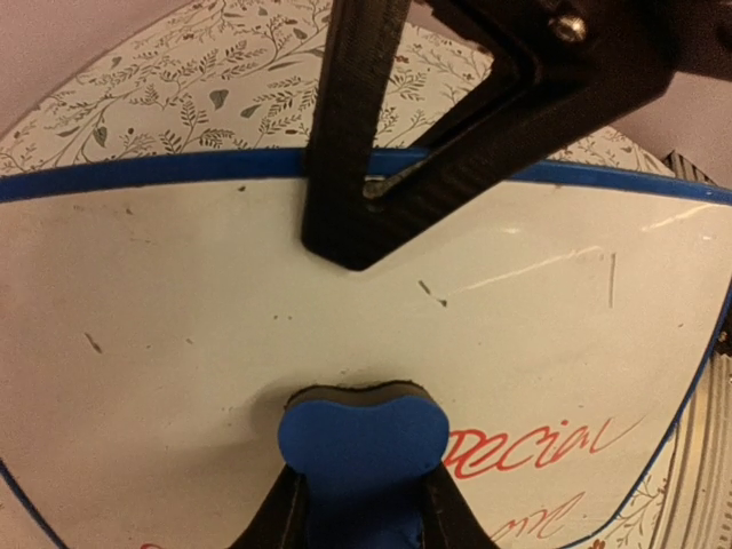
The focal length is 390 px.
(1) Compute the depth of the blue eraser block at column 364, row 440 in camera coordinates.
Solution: 7.8 cm
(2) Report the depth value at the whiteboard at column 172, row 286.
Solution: 7.6 cm
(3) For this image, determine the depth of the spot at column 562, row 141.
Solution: 6.3 cm
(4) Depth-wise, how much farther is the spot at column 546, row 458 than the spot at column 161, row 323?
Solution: 4.4 cm
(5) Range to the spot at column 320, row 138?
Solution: 6.4 cm
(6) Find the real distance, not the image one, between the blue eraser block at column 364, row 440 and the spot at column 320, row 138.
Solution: 6.1 cm
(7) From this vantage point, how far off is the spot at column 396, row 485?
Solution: 7.8 cm
